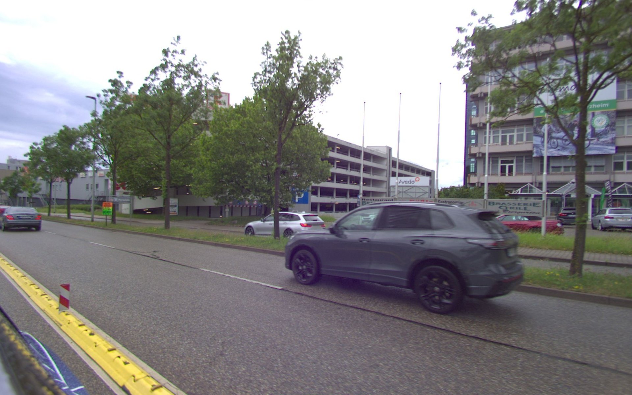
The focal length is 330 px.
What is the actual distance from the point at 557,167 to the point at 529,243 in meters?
49.6

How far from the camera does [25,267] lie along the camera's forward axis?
7.82 m

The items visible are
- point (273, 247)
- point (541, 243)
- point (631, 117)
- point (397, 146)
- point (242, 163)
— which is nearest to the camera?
point (541, 243)

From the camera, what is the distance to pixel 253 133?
26.6 meters

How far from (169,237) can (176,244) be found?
97.4 inches

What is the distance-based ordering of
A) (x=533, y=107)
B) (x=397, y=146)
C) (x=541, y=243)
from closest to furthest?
(x=541, y=243) → (x=533, y=107) → (x=397, y=146)

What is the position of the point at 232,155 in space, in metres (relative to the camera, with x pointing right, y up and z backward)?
(-6.96, 3.54, -29.11)

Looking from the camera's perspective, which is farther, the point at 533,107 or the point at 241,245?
the point at 241,245

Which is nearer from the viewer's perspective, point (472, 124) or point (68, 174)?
point (68, 174)

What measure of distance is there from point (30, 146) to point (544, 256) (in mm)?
38872

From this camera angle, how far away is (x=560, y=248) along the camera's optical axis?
3935 mm

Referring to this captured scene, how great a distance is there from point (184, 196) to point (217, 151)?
957 inches

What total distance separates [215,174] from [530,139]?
1687 inches

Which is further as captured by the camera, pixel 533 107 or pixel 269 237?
pixel 269 237

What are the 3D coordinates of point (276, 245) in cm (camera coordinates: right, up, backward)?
(-126, -173, -1203)

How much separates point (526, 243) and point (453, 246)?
2.96 ft

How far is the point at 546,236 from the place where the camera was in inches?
162

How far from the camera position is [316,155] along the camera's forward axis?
2813cm

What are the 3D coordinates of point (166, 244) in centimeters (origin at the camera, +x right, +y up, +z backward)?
(-621, -200, -1409)

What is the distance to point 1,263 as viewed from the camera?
7914 mm

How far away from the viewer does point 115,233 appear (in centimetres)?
2033

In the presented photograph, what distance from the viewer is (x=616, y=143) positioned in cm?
3908

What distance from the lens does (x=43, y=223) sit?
1880 centimetres
